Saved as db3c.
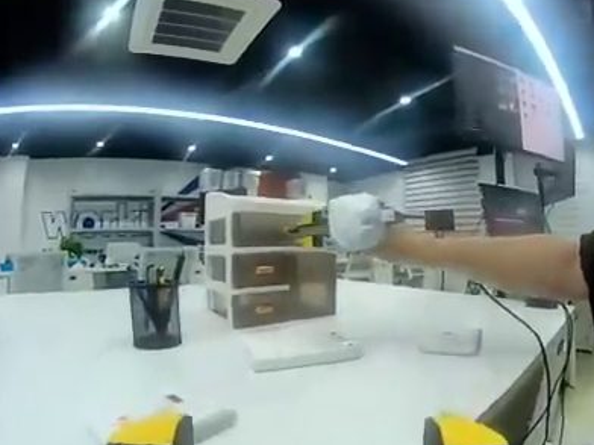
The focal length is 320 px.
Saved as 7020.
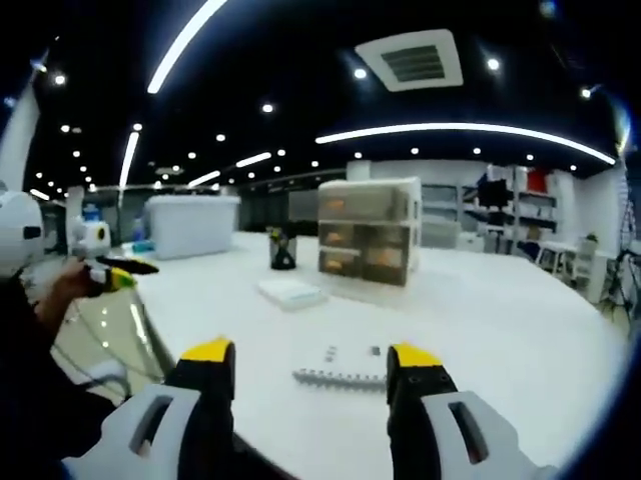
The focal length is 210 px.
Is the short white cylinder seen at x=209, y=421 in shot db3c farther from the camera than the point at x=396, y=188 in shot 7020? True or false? False
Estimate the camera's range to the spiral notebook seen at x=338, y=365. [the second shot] Approx. 0.18 m
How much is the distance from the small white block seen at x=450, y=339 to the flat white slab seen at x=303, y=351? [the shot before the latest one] Approx. 0.23 m
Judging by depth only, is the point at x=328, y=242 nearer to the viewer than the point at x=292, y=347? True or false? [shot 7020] False
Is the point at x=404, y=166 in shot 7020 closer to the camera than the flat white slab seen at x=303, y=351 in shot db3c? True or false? False
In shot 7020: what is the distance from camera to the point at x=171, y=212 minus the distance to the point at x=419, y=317 Approx. 0.36 m
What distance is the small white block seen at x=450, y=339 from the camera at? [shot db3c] Approx. 0.41 m
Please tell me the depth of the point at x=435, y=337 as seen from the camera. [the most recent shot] Approx. 0.23 m
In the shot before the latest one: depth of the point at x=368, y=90 Approx. 3.53 m
